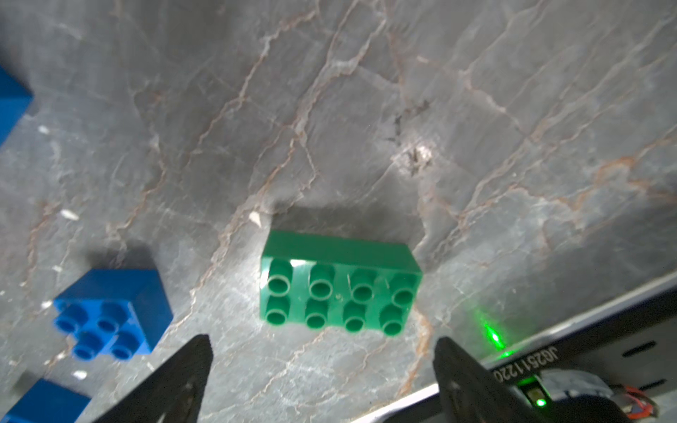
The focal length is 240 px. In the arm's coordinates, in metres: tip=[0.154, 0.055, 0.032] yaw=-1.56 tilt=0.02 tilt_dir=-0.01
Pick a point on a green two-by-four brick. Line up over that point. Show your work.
Green two-by-four brick: pixel (339, 289)
Going straight down, the gripper lands at: (327, 325)
Error right in the picture ≈ 0.004 m
Error up in the picture ≈ 0.018 m
Picture right, in the arm's axes = (cos(yaw), sin(yaw)) = (cos(-1.56), sin(-1.56)) = (0.011, -1.000)
Picture up, in the arm's axes = (-sin(yaw), cos(yaw)) = (1.000, 0.011)
Move = error right * picture right + error up * picture up = 0.004 * (0.011, -1.000) + 0.018 * (1.000, 0.011) = (0.018, -0.004) m
Target = tip + move = (0.154, 0.055) + (0.018, -0.004) = (0.172, 0.051) m
Distance to move = sqrt(0.018^2 + (-0.004)^2) = 0.018 m
Lined up before the move (within 0.02 m)? 0.018 < 0.02, so yes
